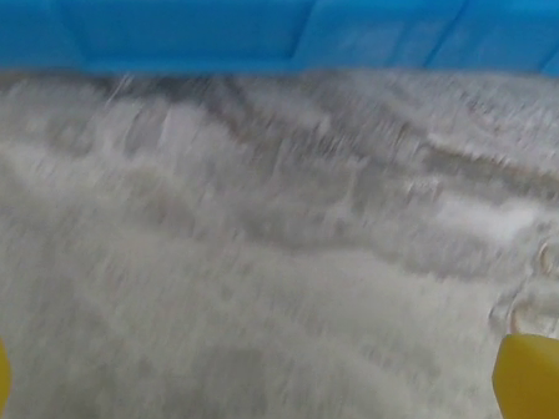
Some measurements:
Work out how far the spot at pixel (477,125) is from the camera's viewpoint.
Depth: 18.7 cm.

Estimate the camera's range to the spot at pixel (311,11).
The spot at pixel (311,11) sits about 13.4 cm away.

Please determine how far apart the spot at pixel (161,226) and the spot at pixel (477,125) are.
12.2 cm or so.

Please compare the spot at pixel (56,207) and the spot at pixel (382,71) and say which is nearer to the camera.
The closer one is the spot at pixel (56,207).

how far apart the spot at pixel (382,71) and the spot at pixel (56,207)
They're about 13.0 cm apart.

